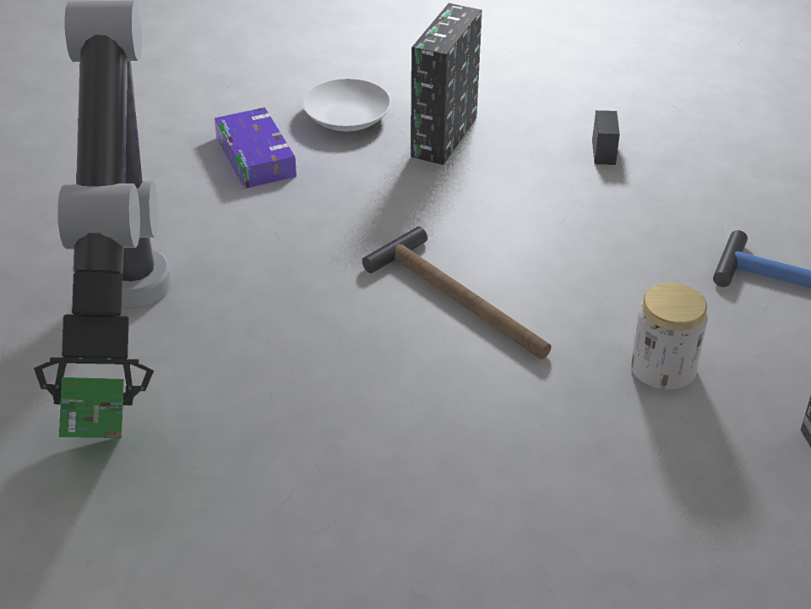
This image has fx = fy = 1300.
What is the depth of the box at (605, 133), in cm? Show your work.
Real size ≈ 8.9 cm
Edges: (604, 164), (607, 111)
Apparent size = √((607 − 604)² + (164 − 111)²) = 53 px
Distance from the camera = focal length × real size / apparent size = 1300 × 8.9 / 53 = 218.3 cm
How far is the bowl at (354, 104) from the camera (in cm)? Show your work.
Real size ≈ 15.1 cm
Edges: (302, 104), (390, 104)
Apparent size = 390 − 302 = 88 px
Distance from the camera = focal length × real size / apparent size = 1300 × 15.1 / 88 = 223.1 cm
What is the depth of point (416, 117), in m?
2.10
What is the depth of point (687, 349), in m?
1.70
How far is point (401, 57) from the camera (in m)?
2.40
